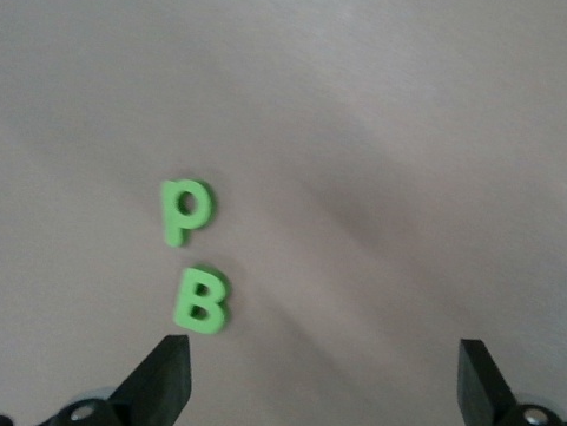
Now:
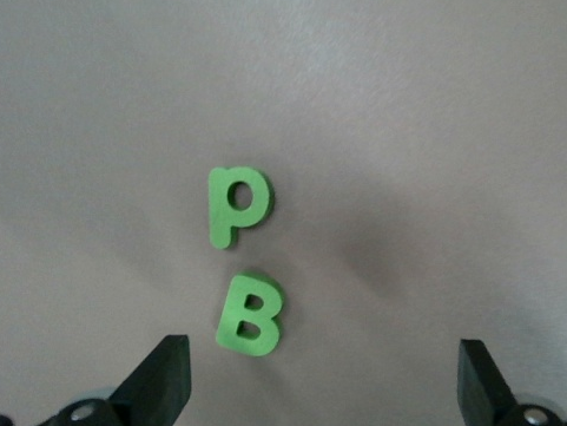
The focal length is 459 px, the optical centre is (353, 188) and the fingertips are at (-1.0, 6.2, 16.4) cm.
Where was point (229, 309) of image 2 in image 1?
[183, 296]
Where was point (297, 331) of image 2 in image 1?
[241, 313]
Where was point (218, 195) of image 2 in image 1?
[168, 203]
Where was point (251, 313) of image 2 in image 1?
[201, 299]
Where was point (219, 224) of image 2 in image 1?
[171, 227]
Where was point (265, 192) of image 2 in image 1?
[208, 200]
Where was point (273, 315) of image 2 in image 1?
[218, 301]
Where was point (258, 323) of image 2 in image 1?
[207, 307]
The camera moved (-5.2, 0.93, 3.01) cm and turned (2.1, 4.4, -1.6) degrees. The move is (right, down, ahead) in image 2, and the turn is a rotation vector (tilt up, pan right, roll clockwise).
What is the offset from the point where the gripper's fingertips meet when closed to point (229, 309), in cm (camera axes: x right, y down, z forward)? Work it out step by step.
Same point in image 1: (183, 296)
Lens distortion: small
Corrected for the turn = (183, 296) rotated by (-2.1, -4.4, 1.6) degrees = (136, 312)
Parallax in x = 136 − 229 = -93 px
Pixels from centre = 136 − 353 = -217 px
Depth = (focal length × move right − pixels from centre × move ahead) ÷ parallax = (459 × (-5.2) − (-217) × 3.01) ÷ (-93) = (-2386.8 − (-653.17)) ÷ (-93) = -1733.63 ÷ (-93) = 18.6 cm
Right of the camera = (x − centre x) × depth ÷ focal length = (229 − 353) × 18.6 ÷ 459 = -5.0 cm
Down from the camera = (y − centre y) × depth ÷ focal length = (309 − 188) × 18.6 ÷ 459 = 4.9 cm
From the fingertips = (right, down, depth) − fingertips = (-5.0, 4.9, 18.6) − (-1.0, 6.2, 16.4) = (-4.0, -1.3, 2.2) cm
Between the fingers? no
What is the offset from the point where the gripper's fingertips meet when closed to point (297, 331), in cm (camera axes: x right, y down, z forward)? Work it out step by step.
Same point in image 1: (241, 313)
Lens distortion: small
Corrected for the turn = (241, 313) rotated by (-2.1, -4.4, 1.6) degrees = (198, 331)
Parallax in x = 198 − 297 = -99 px
Pixels from centre = 198 − 353 = -155 px
Depth = (focal length × move right − pixels from centre × move ahead) ÷ parallax = (459 × (-5.2) − (-155) × 3.01) ÷ (-99) = (-2386.8 − (-466.55)) ÷ (-99) = -1920.25 ÷ (-99) = 19.4 cm
Right of the camera = (x − centre x) × depth ÷ focal length = (297 − 353) × 19.4 ÷ 459 = -2.4 cm
Down from the camera = (y − centre y) × depth ÷ focal length = (331 − 188) × 19.4 ÷ 459 = 6.0 cm
From the fingertips = (right, down, depth) − fingertips = (-2.4, 6.0, 19.4) − (-1.0, 6.2, 16.4) = (-1.4, -0.2, 3.0) cm
Between the fingers? no
